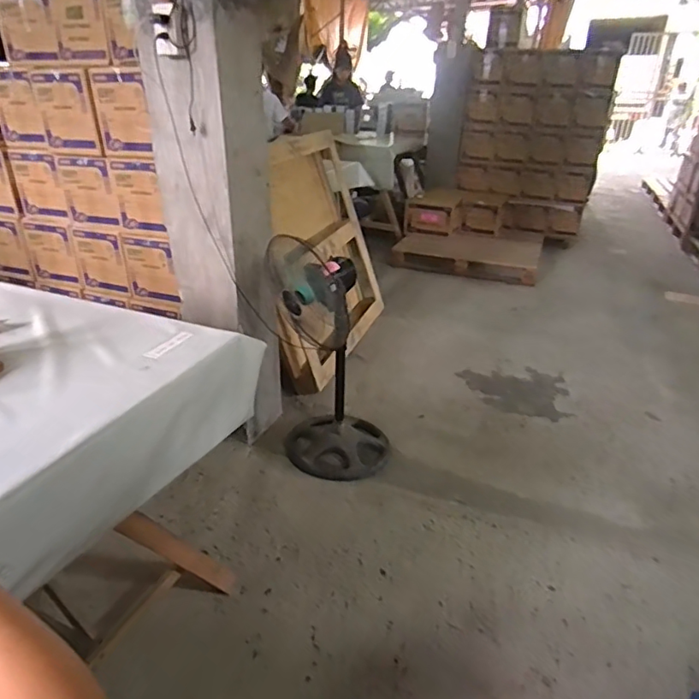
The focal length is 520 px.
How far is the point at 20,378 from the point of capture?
875mm

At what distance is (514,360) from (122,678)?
6.777 ft

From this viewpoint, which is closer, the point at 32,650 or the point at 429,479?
the point at 32,650

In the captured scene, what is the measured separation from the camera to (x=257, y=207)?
69.09 inches

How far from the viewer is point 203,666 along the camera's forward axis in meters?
1.246

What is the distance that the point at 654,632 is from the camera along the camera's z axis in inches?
53.75

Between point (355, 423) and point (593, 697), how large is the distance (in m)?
1.112

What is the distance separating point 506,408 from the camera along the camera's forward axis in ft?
7.504

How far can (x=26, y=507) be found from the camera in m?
0.666

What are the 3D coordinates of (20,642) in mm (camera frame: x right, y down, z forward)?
(-225, 200, 342)

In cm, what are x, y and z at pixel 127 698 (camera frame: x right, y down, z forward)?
(-50.7, 79.7, 114.8)

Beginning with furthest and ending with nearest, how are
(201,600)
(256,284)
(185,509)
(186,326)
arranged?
(256,284)
(185,509)
(201,600)
(186,326)

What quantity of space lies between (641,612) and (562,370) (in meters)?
1.294

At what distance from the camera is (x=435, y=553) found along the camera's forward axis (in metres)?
1.564

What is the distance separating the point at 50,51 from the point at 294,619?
7.319 feet

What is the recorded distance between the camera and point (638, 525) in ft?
5.570

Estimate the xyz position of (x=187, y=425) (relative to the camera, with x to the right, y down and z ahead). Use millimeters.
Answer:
(-306, 145, 971)

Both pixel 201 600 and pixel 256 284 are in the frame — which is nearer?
pixel 201 600

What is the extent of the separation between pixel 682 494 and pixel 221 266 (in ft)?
5.756

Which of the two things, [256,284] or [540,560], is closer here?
[540,560]

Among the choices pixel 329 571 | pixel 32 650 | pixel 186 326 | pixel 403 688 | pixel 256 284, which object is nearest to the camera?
pixel 32 650

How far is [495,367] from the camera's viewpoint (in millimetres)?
2546

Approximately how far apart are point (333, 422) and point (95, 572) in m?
0.934
